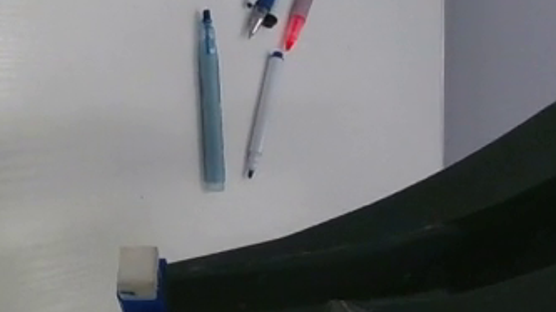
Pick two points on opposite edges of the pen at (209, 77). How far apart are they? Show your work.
True size ≈ 10.4 cm
Endpoints: (207, 10), (214, 190)
Apparent size = √((214 − 207)² + (190 − 10)²) = 180 px
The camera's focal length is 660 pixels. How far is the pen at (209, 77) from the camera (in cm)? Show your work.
Distance from the camera = focal length × true size ÷ apparent size = 660 × 10.4 ÷ 180 = 38.1 cm
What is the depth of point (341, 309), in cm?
13.8
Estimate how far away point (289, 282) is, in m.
0.172
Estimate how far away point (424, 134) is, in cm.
63.8
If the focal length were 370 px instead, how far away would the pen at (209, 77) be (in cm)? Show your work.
Distance from the camera = focal length × true size ÷ apparent size = 370 × 10.4 ÷ 180 = 21.4 cm
